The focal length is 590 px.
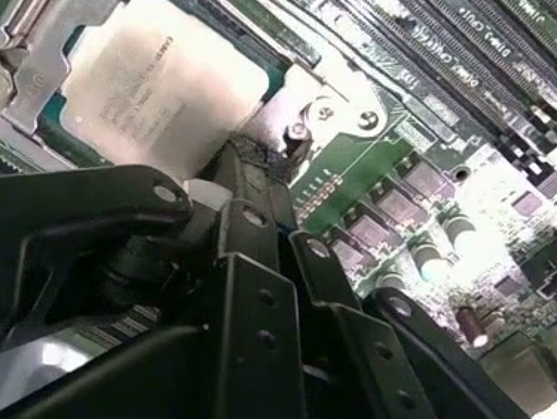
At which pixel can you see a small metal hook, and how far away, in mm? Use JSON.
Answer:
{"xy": [299, 131], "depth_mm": 156}

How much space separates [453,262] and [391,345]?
93 mm

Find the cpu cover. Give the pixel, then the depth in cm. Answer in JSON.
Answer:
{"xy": [39, 11], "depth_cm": 13.2}

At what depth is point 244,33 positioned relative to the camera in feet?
0.459

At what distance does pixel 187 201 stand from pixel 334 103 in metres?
0.054

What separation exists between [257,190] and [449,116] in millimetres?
57

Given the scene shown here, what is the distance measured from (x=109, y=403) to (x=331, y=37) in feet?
0.351

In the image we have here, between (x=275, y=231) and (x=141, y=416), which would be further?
(x=275, y=231)

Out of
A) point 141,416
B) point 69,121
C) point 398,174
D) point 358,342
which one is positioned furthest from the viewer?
point 398,174

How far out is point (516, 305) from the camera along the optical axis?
19.5cm

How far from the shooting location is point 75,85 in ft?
0.460

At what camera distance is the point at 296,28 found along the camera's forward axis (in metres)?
0.144

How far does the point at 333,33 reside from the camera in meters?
0.145

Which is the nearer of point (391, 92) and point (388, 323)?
point (388, 323)

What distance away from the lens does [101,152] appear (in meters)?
0.150

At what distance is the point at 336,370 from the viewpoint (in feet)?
0.308

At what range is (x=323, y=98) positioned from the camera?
149mm

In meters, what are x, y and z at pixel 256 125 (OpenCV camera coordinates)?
(-0.006, -0.021, 0.150)

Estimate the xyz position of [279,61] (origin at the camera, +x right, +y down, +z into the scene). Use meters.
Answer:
(0.000, -0.036, 0.145)
